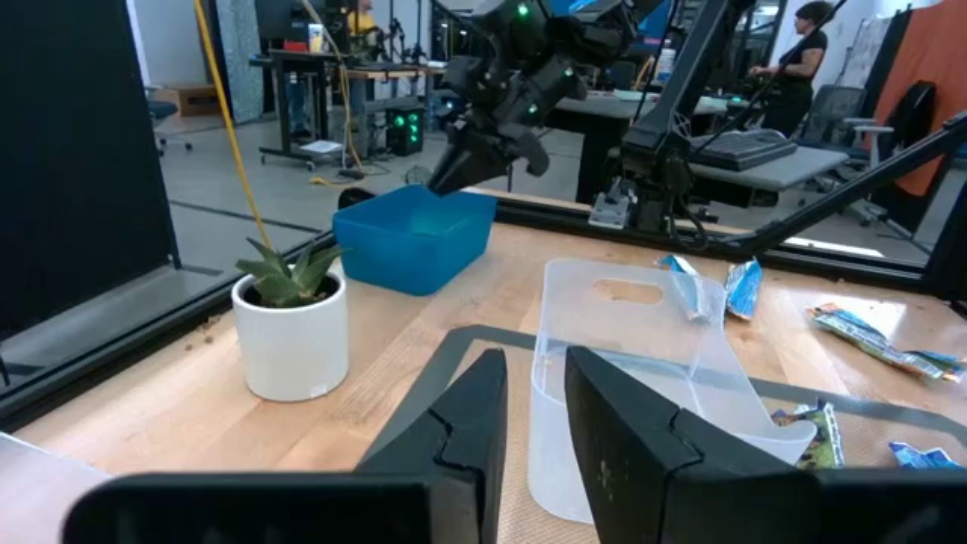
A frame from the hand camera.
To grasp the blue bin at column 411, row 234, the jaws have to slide left.
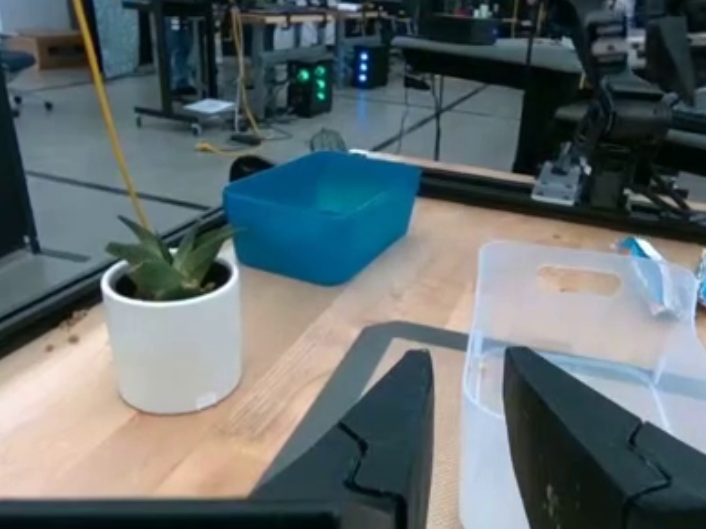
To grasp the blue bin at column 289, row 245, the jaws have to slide left.
